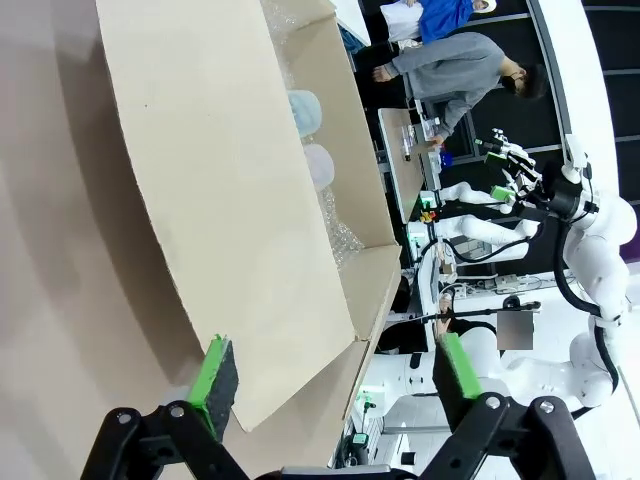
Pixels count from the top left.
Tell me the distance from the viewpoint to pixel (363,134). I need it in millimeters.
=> 491
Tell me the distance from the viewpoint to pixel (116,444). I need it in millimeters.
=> 76
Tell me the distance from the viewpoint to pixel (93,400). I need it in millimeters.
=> 178
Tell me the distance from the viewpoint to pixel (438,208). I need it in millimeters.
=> 2626
